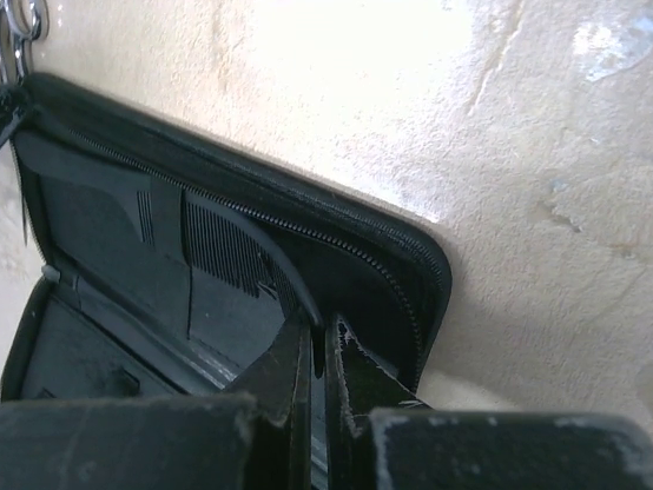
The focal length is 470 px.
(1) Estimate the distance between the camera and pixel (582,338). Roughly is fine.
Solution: The image puts pixel (582,338) at a depth of 0.11 m.
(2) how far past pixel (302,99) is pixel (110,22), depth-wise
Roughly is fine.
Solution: In this image, pixel (110,22) is behind pixel (302,99) by roughly 0.04 m.
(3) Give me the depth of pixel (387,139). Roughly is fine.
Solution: The camera depth at pixel (387,139) is 0.13 m.
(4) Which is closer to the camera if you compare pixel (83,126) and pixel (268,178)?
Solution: Of pixel (83,126) and pixel (268,178), the shallower in depth is pixel (268,178).
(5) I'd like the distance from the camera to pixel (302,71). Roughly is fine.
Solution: Judging by eye, pixel (302,71) is 0.14 m from the camera.
